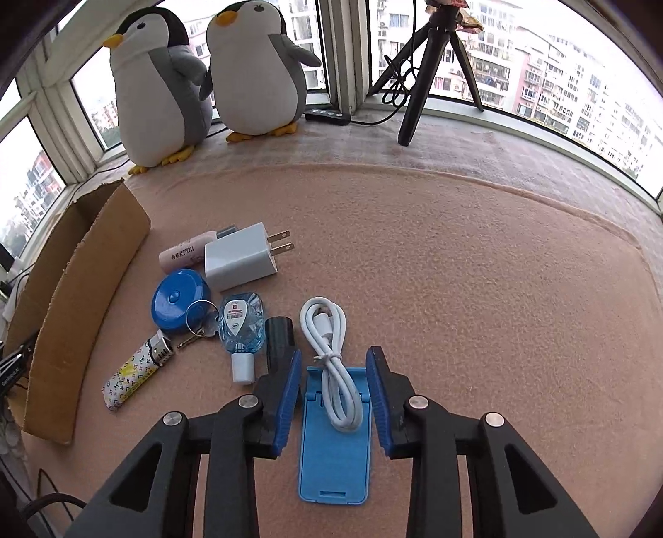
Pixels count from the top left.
Operator: I'm wondering how far the blue phone stand seen at (334, 459) is from the patterned lighter seen at (135, 375). Spell it out.
Robot: Fourteen centimetres.
Operator: What's the spatial distance between the spot at (156, 354) and the blue tape measure seen at (179, 300)? Spell it out.
Robot: Four centimetres.
Operator: How far from the camera would you say the pink tube seen at (185, 253) is? Spell it out.
Robot: Seventeen centimetres.
Operator: Need depth of the blue tape measure seen at (179, 300) from the camera. Spell it out.
Robot: Sixteen centimetres.
